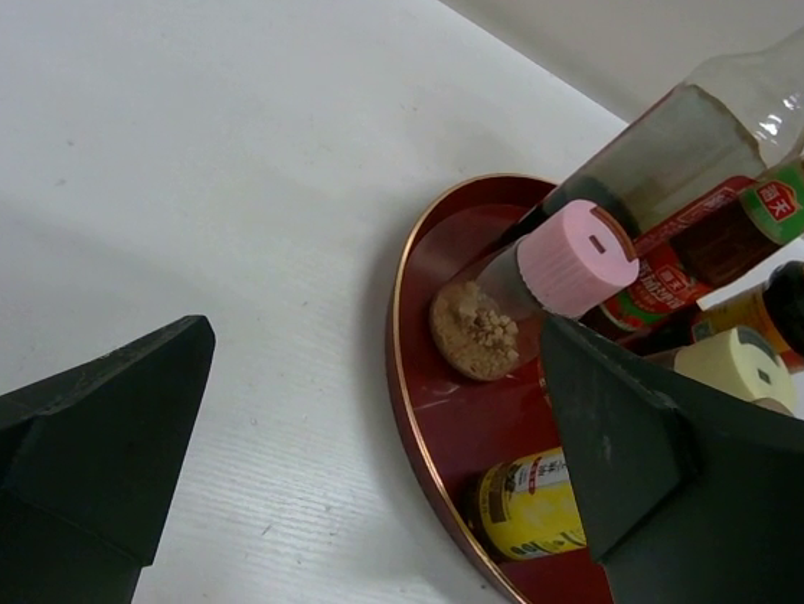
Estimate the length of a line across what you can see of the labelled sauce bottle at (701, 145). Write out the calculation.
True span ≈ 6.0 cm
Opposite edges: (665, 95), (736, 193)
Apparent span = √((736 − 665)² + (193 − 95)²) = 121 px
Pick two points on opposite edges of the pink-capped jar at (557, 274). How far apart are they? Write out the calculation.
True span ≈ 11.4 cm
Opposite edges: (441, 352), (623, 231)
Apparent span = √((623 − 441)² + (352 − 231)²) = 219 px
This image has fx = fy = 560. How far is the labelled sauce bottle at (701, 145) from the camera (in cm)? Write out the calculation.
Depth = focal length × true span ÷ apparent span = 560 × 6.0 ÷ 121 = 27.8 cm
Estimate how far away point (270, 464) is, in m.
0.247
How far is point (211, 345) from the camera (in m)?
0.155
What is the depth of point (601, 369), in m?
0.108
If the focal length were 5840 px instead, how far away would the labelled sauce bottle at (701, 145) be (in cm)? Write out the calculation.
Depth = focal length × true span ÷ apparent span = 5840 × 6.0 ÷ 121 = 289.6 cm
